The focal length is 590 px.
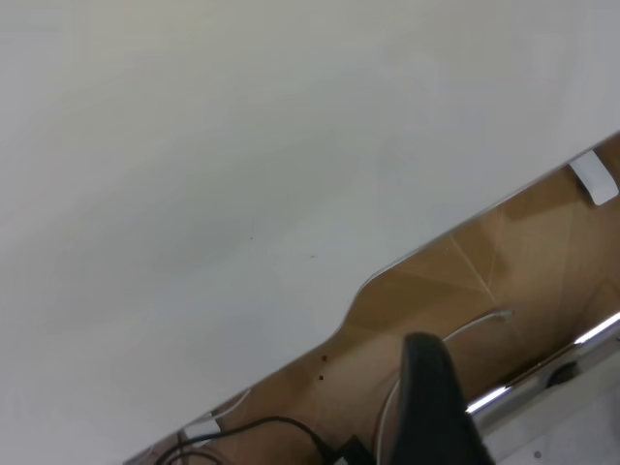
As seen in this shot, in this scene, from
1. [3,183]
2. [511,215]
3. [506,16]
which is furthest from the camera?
[511,215]

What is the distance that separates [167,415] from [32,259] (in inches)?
5.81

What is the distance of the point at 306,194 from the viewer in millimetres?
443

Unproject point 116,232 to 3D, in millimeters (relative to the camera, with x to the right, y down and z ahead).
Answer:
(-145, -6, 433)

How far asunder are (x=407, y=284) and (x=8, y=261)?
88.5 cm

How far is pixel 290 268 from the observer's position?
43.0cm

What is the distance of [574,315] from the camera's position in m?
1.215

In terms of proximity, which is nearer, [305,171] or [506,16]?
[305,171]

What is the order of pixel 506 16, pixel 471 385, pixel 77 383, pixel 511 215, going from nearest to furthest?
pixel 77 383, pixel 506 16, pixel 471 385, pixel 511 215

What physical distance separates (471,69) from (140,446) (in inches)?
14.53

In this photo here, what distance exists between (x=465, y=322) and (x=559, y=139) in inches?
31.04

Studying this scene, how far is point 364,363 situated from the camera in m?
1.175

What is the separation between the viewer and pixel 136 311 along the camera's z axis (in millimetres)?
420

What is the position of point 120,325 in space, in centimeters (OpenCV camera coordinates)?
(-13.7, 6.1, 41.7)

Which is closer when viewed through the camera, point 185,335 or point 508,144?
point 185,335

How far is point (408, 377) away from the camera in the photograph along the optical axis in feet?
0.348

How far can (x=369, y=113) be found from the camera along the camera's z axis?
0.459 metres

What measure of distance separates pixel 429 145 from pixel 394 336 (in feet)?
2.570

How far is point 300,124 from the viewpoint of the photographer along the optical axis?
45.5 cm

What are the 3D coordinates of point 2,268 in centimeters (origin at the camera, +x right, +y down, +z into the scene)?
(-22.2, 2.1, 42.5)

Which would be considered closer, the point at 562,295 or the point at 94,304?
the point at 94,304

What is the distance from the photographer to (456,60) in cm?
47.1

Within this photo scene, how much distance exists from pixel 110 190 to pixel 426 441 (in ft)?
1.297
